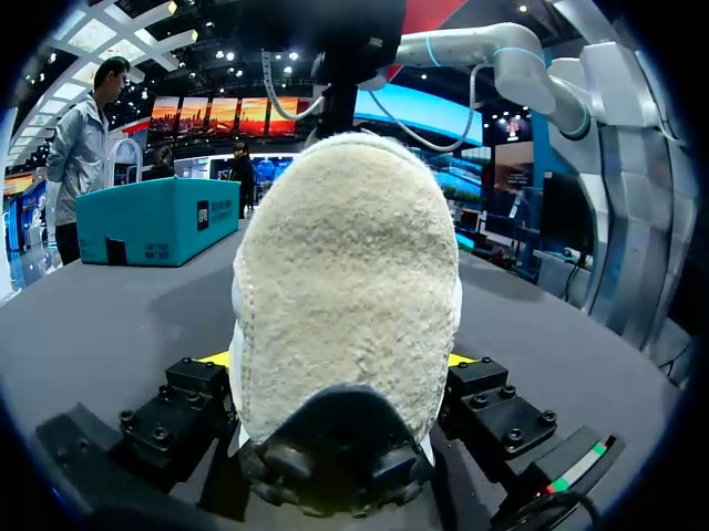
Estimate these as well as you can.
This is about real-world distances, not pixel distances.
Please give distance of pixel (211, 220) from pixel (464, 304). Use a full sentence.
A straight line from pixel (211, 220) to pixel (464, 304) would be 47.3 cm long.
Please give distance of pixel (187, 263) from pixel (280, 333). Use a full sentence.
A straight line from pixel (187, 263) to pixel (280, 333) would be 36.6 cm long.
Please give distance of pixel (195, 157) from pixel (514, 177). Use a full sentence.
A straight line from pixel (195, 157) to pixel (514, 177) would be 668.6 cm long.
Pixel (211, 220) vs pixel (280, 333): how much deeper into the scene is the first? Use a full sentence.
The camera's distance to pixel (211, 220) is greater than its distance to pixel (280, 333) by 36.9 cm.
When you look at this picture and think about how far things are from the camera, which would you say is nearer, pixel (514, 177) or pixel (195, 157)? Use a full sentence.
Pixel (514, 177) and pixel (195, 157) differ in depth, and the closer of them is pixel (514, 177).
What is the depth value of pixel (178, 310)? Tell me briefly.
Pixel (178, 310) lies at roughly 18.9 cm from the camera.
